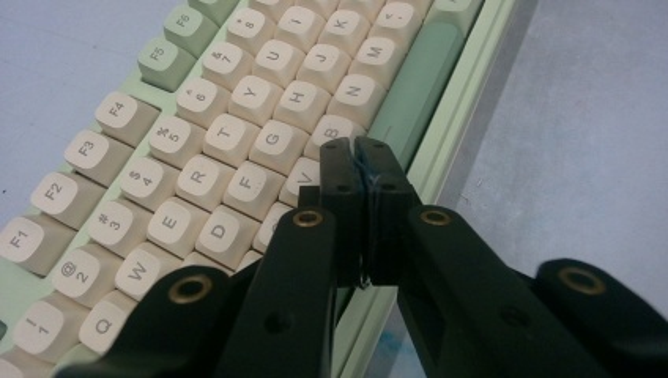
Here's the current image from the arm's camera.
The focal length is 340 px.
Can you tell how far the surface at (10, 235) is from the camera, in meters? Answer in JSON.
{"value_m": 0.120}
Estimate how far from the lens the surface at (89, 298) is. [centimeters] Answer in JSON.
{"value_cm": 11.3}
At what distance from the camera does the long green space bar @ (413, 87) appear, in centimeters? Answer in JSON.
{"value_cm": 12.2}
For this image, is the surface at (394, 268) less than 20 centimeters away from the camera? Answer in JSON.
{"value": true}
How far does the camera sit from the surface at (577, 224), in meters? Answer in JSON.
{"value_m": 0.121}
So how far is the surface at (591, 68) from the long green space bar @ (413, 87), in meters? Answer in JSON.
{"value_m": 0.083}
